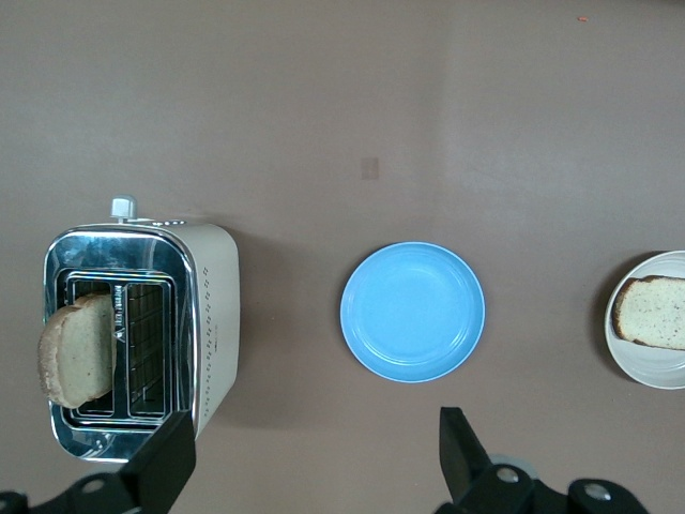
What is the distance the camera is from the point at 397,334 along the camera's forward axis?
1.941ft

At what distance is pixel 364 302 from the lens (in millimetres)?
585

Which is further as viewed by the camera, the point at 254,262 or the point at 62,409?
the point at 254,262

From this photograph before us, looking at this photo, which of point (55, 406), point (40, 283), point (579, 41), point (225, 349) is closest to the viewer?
point (55, 406)

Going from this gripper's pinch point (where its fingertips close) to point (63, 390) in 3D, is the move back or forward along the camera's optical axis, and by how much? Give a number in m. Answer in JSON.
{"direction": "forward", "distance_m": 0.212}

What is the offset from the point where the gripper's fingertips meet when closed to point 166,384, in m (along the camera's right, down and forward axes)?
(-0.172, 0.063, 0.254)

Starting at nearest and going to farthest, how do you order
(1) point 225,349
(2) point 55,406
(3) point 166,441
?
(3) point 166,441, (2) point 55,406, (1) point 225,349

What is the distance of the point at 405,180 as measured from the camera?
57.1 centimetres

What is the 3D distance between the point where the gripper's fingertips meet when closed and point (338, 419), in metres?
0.481

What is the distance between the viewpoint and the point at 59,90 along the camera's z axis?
0.556m

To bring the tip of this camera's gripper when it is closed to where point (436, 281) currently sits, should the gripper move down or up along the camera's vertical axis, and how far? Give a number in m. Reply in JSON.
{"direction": "up", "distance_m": 0.035}

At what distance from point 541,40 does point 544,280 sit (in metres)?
0.325

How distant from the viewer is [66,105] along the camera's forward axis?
55.8cm

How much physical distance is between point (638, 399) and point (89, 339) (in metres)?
0.727

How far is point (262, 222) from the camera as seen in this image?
578mm

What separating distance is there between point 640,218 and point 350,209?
408mm

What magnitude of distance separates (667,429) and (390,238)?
1.664 feet

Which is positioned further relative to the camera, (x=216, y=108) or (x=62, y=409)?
(x=216, y=108)

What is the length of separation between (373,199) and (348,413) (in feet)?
1.033

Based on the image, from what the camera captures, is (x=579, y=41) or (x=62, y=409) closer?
(x=62, y=409)

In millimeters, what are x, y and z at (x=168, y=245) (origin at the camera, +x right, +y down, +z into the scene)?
(-171, -15, 397)

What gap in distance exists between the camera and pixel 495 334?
598mm

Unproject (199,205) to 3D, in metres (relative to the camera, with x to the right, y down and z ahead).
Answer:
(-0.203, -0.079, 0.575)

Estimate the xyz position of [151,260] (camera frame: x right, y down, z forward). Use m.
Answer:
(-0.188, -0.001, 0.398)

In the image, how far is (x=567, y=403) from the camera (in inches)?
24.02

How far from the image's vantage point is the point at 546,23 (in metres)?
0.546

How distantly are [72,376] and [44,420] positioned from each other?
32.6 cm
